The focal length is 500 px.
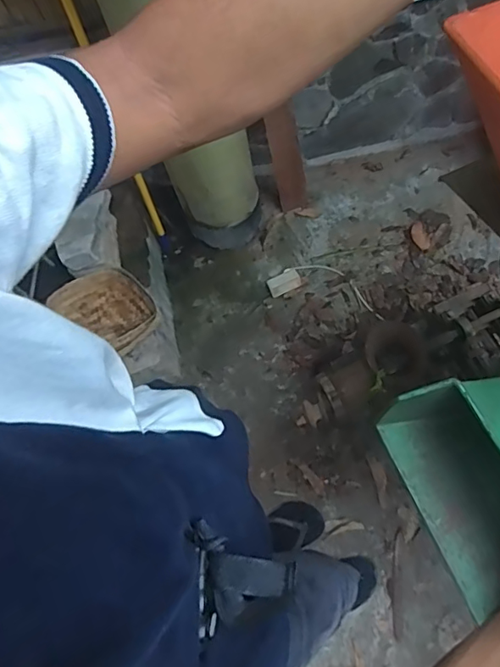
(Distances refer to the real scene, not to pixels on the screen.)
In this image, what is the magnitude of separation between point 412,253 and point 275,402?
2.303 ft

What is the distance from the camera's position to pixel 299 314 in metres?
1.679

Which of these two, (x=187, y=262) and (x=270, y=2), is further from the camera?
(x=187, y=262)

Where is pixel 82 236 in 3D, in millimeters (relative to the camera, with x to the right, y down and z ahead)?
(-461, -284, 1461)

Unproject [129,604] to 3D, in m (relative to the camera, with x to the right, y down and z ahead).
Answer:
(-0.061, 0.141, 0.304)

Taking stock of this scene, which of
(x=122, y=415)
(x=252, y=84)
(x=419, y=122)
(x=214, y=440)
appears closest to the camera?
(x=252, y=84)

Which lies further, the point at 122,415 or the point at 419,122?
the point at 419,122

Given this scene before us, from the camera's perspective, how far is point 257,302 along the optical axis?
5.638 ft

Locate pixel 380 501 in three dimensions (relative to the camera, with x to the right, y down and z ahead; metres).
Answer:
(0.376, 0.460, 1.448)

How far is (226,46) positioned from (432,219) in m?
1.651

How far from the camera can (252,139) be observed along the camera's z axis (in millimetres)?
1748

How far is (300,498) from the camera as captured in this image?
4.861ft

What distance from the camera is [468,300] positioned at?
4.066ft

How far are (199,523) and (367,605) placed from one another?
3.705 feet

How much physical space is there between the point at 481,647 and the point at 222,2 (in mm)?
369

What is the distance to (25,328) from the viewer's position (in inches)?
11.19

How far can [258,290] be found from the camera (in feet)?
5.673

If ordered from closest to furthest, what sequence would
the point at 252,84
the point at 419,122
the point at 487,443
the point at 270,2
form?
the point at 270,2 → the point at 252,84 → the point at 487,443 → the point at 419,122

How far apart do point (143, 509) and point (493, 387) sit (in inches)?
15.48

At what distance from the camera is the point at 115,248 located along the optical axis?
1597 millimetres

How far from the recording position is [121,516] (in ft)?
1.153

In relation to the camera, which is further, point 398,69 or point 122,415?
point 398,69

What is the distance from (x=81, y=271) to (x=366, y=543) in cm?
111.1
